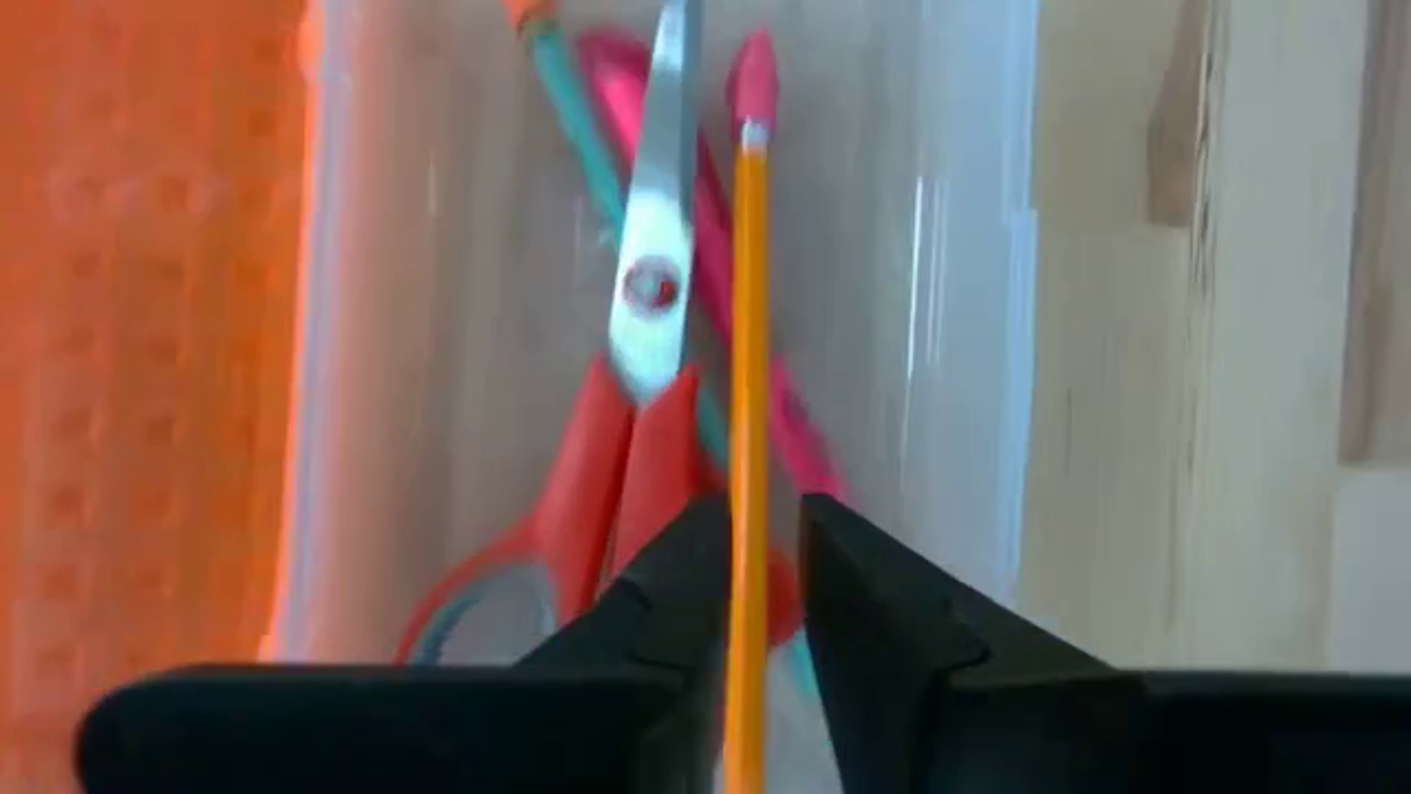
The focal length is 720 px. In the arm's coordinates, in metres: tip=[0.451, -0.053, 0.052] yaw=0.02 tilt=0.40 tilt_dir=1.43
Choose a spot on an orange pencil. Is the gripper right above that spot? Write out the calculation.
Orange pencil: pixel (748, 420)
Where the gripper would land: (736, 495)
Error right in the picture: about -0.003 m
Error up in the picture: about 0.017 m
Picture right, in the arm's axes = (cos(yaw), sin(yaw)) = (cos(0.02), sin(0.02)) = (1.000, 0.020)
Picture up, in the arm's axes = (-sin(yaw), cos(yaw)) = (-0.020, 1.000)
Move = error right * picture right + error up * picture up = -0.003 * (1.000, 0.020) + 0.017 * (-0.020, 1.000) = (-0.003, 0.017) m
New position = tip + move = (0.451, -0.053) + (-0.003, 0.017) = (0.448, -0.036) m
Length of the move = sqrt((-0.003)^2 + 0.017^2) = 0.017 m
Lined up (within 0.02 m)? 0.017 < 0.02, so yes
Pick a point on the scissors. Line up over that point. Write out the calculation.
Scissors: pixel (629, 398)
Where the gripper would land: (736, 495)
Error right in the picture: about -0.024 m
Error up in the picture: about 0.021 m
Picture right, in the arm's axes = (cos(yaw), sin(yaw)) = (cos(0.02), sin(0.02)) = (1.000, 0.020)
Picture up, in the arm's axes = (-sin(yaw), cos(yaw)) = (-0.020, 1.000)
Move = error right * picture right + error up * picture up = -0.024 * (1.000, 0.020) + 0.021 * (-0.020, 1.000) = (-0.024, 0.021) m
New position = tip + move = (0.451, -0.053) + (-0.024, 0.021) = (0.427, -0.032) m
Length of the move = sqrt((-0.024)^2 + 0.021^2) = 0.032 m
Lined up to begin with (within 0.02 m)? 0.032 >= 0.02, so no
